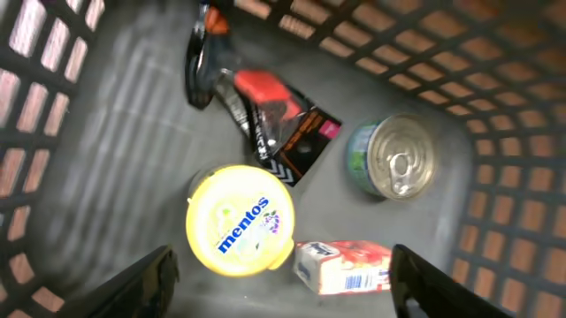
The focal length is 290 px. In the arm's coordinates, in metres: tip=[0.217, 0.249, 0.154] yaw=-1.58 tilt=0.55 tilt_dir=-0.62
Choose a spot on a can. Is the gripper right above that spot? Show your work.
Can: at (392, 160)
Going straight down, the gripper lands at: (254, 233)
Offset right in the picture ≈ 0.137 m
Offset up in the picture ≈ 0.032 m
Picture right, in the arm's axes = (cos(yaw), sin(yaw)) = (cos(-1.58), sin(-1.58)) = (-0.009, -1.000)
Picture up, in the arm's axes = (-sin(yaw), cos(yaw)) = (1.000, -0.009)
Move = offset right * picture right + offset up * picture up = 0.137 * (-0.009, -1.000) + 0.032 * (1.000, -0.009) = (0.031, -0.137) m
Goal = tip + move = (0.217, 0.249) + (0.031, -0.137) = (0.248, 0.112) m
Distance to move = sqrt(0.031^2 + (-0.137)^2) = 0.140 m
Lined up (within 0.02 m)? 0.140 >= 0.02, so no
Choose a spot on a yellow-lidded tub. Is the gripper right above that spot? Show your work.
Yellow-lidded tub: at (240, 213)
Going straight down, the gripper lands at: (254, 233)
Offset right in the picture ≈ -0.006 m
Offset up in the picture ≈ 0.009 m
Picture right, in the arm's axes = (cos(yaw), sin(yaw)) = (cos(-1.58), sin(-1.58)) = (-0.009, -1.000)
Picture up, in the arm's axes = (-sin(yaw), cos(yaw)) = (1.000, -0.009)
Move = offset right * picture right + offset up * picture up = -0.006 * (-0.009, -1.000) + 0.009 * (1.000, -0.009) = (0.009, 0.006) m
Goal = tip + move = (0.217, 0.249) + (0.009, 0.006) = (0.226, 0.255) m
Distance to move = sqrt(0.009^2 + 0.006^2) = 0.011 m
Lined up (within 0.02 m)? 0.011 < 0.02, so yes
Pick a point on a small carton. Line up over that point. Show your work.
Small carton: at (340, 266)
Going straight down, the gripper lands at: (254, 233)
Offset right in the picture ≈ 0.076 m
Offset up in the picture ≈ -0.044 m
Picture right, in the arm's axes = (cos(yaw), sin(yaw)) = (cos(-1.58), sin(-1.58)) = (-0.009, -1.000)
Picture up, in the arm's axes = (-sin(yaw), cos(yaw)) = (1.000, -0.009)
Move = offset right * picture right + offset up * picture up = 0.076 * (-0.009, -1.000) + (-0.044) * (1.000, -0.009) = (-0.045, -0.076) m
Goal = tip + move = (0.217, 0.249) + (-0.045, -0.076) = (0.172, 0.173) m
Distance to move = sqrt((-0.045)^2 + (-0.076)^2) = 0.088 m
Lined up before moving (within 0.02 m)? 0.088 >= 0.02, so no
